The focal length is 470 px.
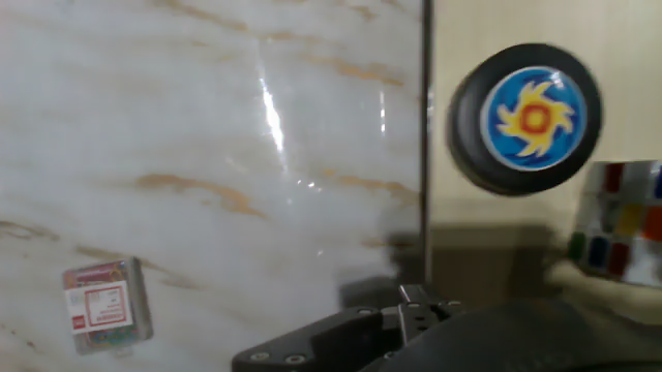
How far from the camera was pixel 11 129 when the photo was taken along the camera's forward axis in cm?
26.8
